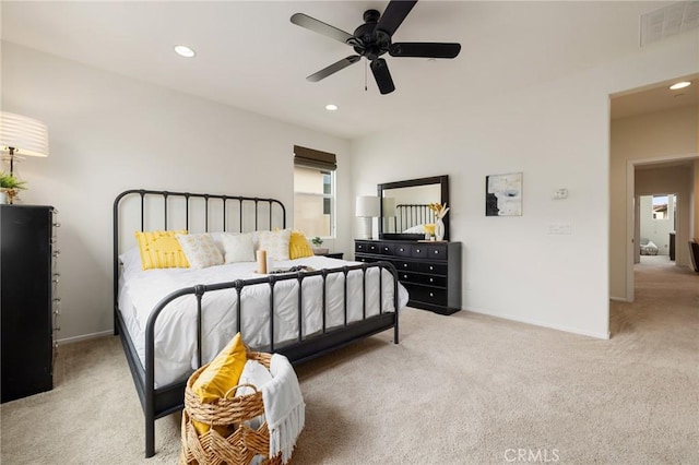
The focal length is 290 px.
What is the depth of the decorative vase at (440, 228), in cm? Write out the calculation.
Endpoints: (440, 218), (440, 241)
Physical size ≈ 32.0 cm
Size in the image = 241 - 218 = 23 px
Depth = focal length * physical size / size in the image = 290 * 32.0 / 23 = 403.5 cm
